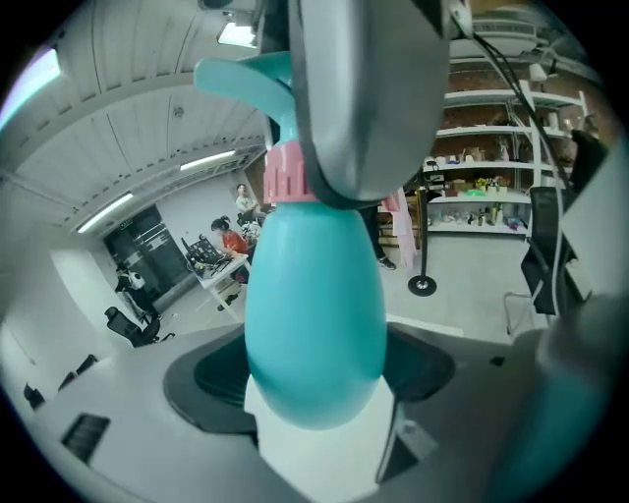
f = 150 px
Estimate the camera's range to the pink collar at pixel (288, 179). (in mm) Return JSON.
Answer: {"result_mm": 46}
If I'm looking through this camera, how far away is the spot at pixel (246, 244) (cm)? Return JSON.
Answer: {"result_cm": 212.8}
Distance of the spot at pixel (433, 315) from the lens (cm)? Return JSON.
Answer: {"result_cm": 111.6}
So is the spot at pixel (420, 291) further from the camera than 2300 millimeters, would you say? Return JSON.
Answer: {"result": false}
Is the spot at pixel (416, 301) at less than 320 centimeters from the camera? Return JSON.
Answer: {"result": true}
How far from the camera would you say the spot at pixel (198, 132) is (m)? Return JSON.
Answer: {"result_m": 1.818}
